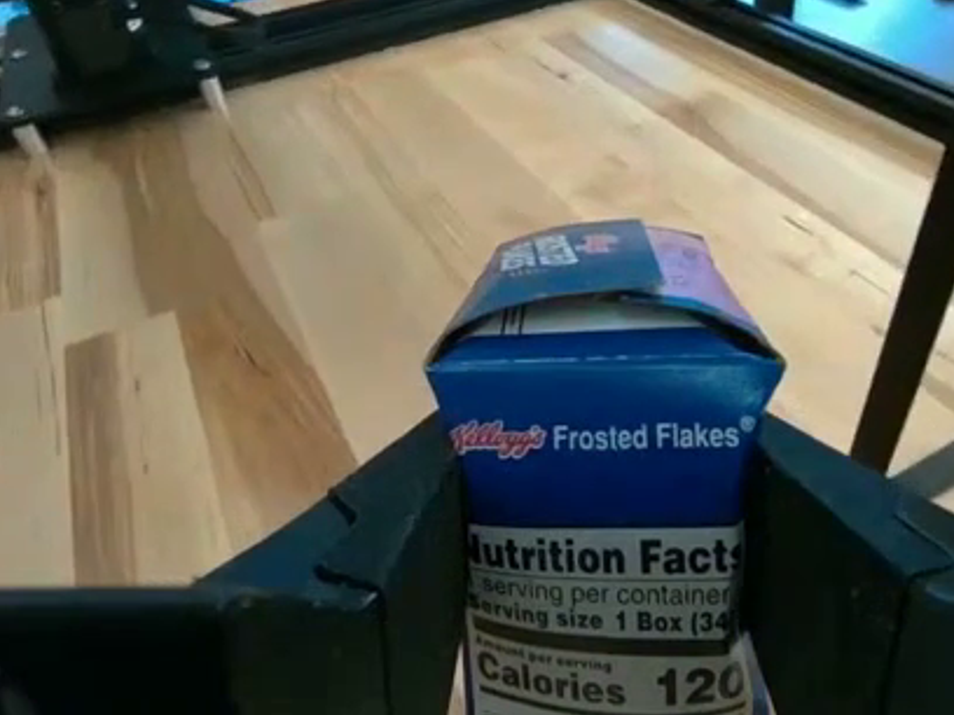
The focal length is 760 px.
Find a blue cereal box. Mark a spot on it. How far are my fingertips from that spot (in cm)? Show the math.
Where the fingertips would meet: pixel (603, 427), depth ~ 10.9 cm
Blue cereal box: pixel (604, 368), depth ~ 8.4 cm
Forward = object depth - fingertip depth = 8.4 - 10.9 = -2.5 cm
Right of the fingertips ~ -0.2 cm
Down from the fingertips ~ -1.1 cm
Distance = sqrt(forward**2 + right**2 + down**2) = sqrt((-2.5)**2 + (-0.2)**2 + (-1.1)**2) = 2.7 cm
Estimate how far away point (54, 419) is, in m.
0.279
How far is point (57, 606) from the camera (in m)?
0.035
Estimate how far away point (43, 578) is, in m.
0.228
